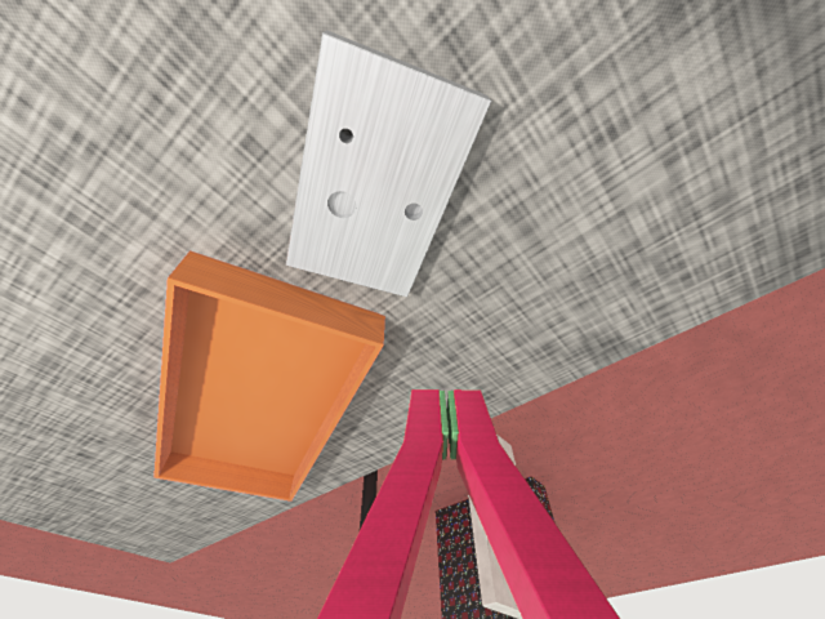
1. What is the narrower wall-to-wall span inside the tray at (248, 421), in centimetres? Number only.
12.6
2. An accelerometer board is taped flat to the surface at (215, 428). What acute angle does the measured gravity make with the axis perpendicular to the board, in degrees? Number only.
0
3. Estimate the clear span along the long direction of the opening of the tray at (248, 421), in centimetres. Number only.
25.2
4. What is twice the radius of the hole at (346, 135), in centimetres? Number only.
0.7
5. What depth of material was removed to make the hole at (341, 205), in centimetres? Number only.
0.4
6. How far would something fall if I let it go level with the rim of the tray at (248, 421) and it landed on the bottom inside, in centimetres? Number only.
2.6
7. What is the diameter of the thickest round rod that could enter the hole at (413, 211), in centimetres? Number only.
1.0
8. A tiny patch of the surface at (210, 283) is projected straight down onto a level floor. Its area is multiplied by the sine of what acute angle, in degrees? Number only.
1
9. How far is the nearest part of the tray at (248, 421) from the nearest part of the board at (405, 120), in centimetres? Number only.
2.3
